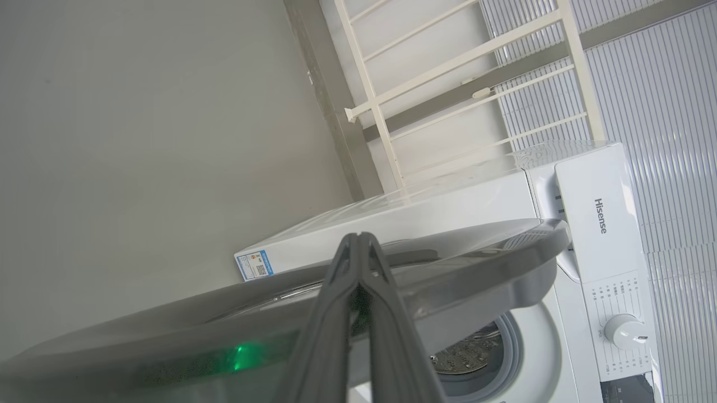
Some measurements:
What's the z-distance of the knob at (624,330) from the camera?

13.9 inches

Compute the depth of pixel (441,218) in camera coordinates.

16.2 inches

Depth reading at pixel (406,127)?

39.5 inches

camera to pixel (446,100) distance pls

36.2 inches

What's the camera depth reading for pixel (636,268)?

13.2 inches

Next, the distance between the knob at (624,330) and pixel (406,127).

31.7 inches

